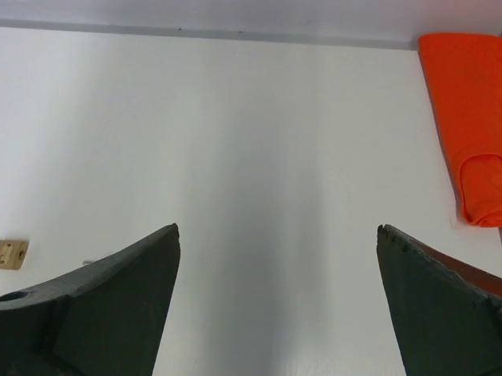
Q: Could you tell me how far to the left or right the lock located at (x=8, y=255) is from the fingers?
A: left 28.3 cm
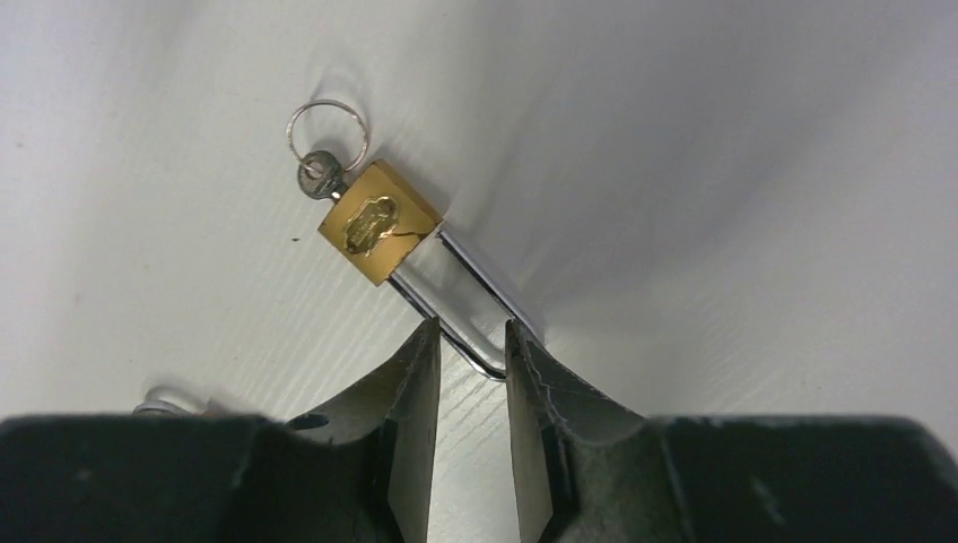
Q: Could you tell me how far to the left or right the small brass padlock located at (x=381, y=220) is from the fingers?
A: left 2.6 cm
